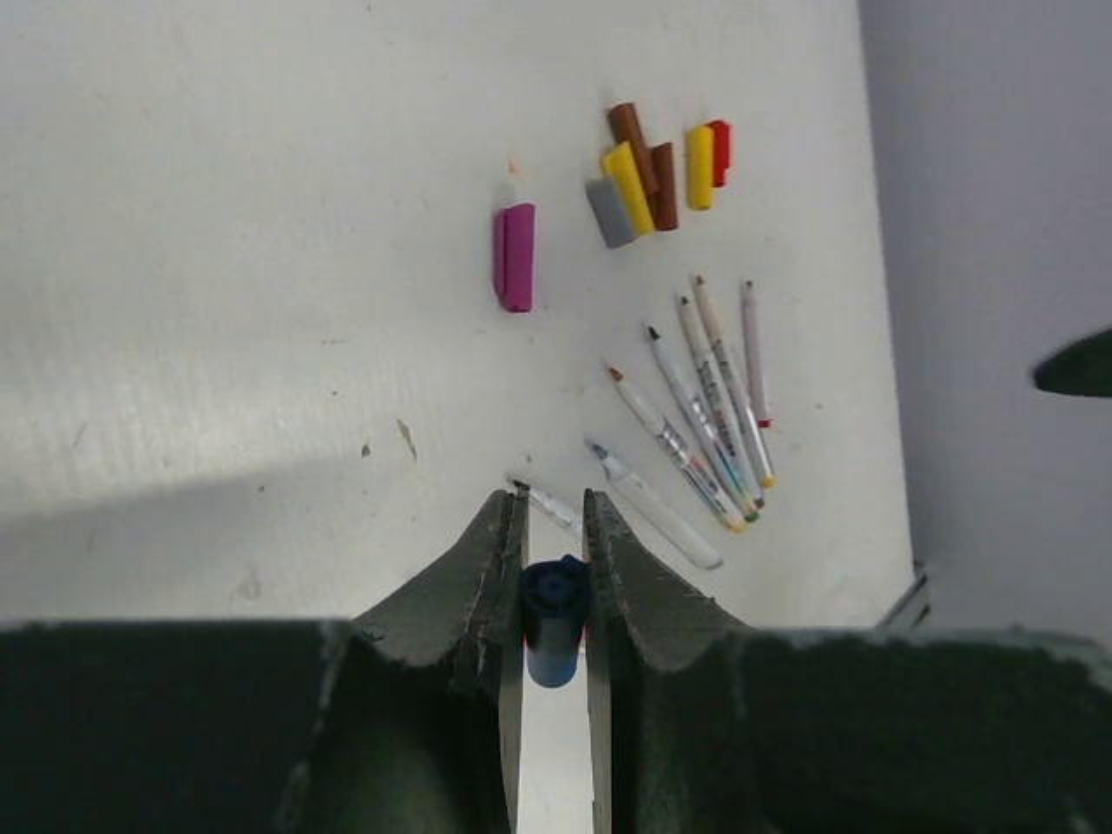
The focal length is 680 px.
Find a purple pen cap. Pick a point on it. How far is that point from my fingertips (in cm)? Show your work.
Where the fingertips would meet: pixel (557, 506), depth ≈ 14.9 cm
Purple pen cap: pixel (515, 221), depth ≈ 26.0 cm
Forward = object depth − fingertip depth = 26.0 − 14.9 = 11.1 cm
Right of the fingertips ≈ -1.6 cm
Down from the fingertips ≈ -9.5 cm
Straight-line distance = √(forward² + right² + down²) = √(11.1² + (-1.6)² + (-9.5)²) = 14.7 cm
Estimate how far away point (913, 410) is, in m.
0.60
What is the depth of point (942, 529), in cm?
61.1
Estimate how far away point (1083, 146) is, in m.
0.50
